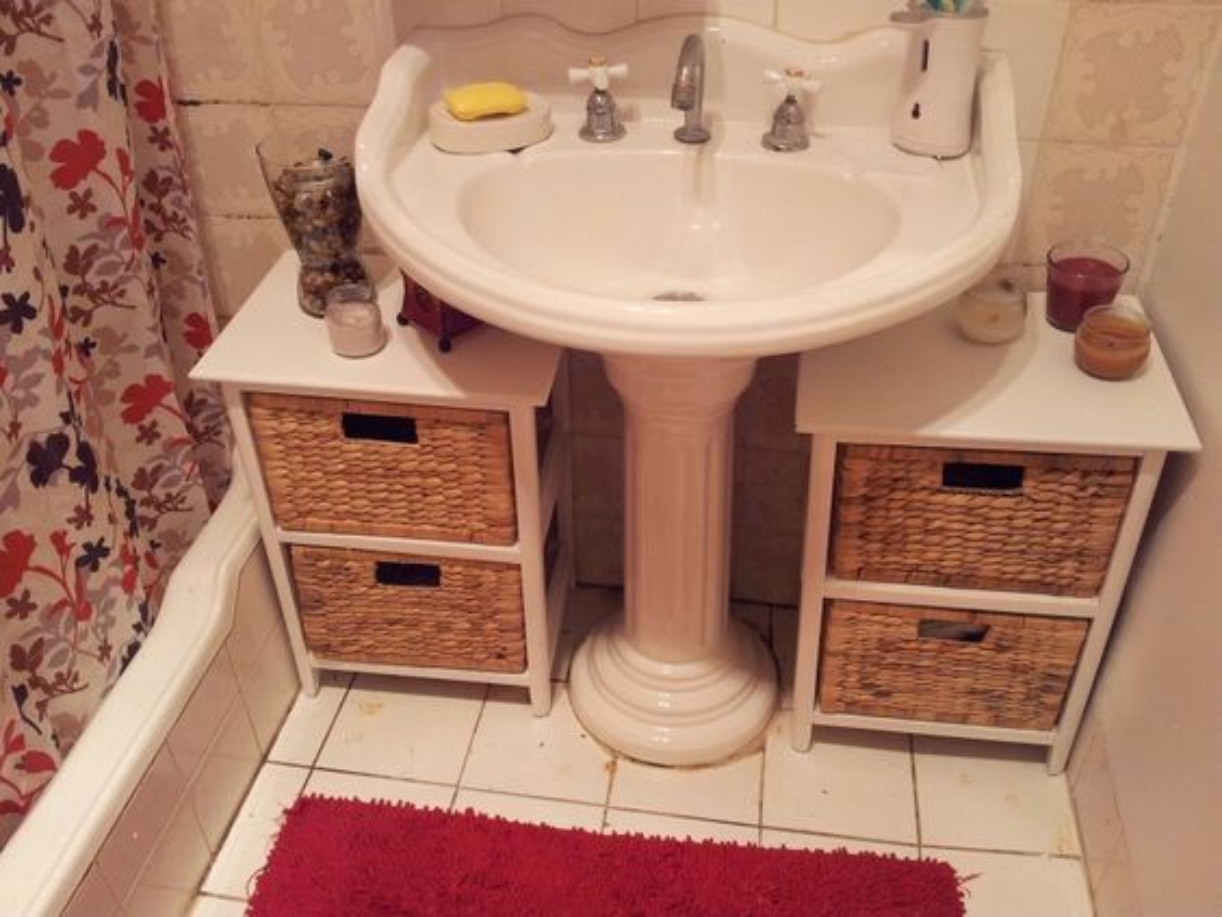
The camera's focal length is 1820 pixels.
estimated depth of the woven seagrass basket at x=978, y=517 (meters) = 1.79
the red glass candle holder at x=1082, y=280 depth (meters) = 1.82
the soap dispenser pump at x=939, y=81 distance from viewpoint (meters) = 1.73
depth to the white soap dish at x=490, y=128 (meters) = 1.78
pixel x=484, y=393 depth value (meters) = 1.78
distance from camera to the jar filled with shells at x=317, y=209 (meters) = 1.84
